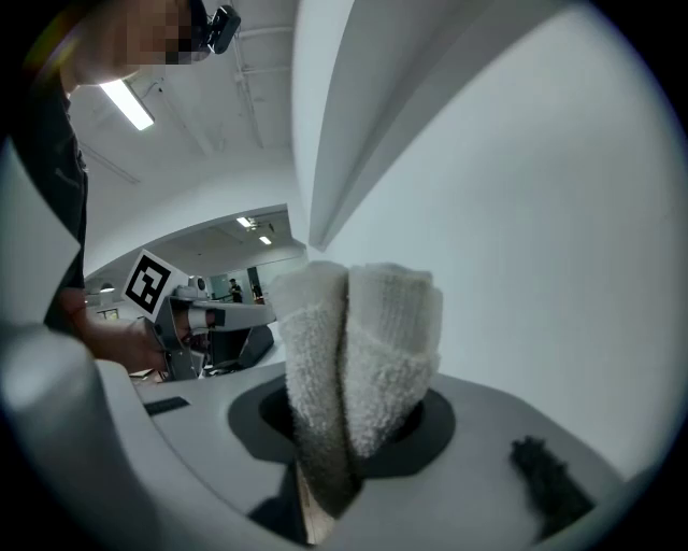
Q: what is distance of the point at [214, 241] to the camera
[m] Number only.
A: 5.033
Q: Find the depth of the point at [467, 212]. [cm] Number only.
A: 22.9
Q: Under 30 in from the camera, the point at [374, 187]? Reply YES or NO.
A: YES
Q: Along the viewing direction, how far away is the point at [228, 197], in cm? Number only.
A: 185.2
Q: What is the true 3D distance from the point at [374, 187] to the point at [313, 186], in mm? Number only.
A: 325
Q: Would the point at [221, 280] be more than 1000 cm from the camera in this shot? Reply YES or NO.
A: NO
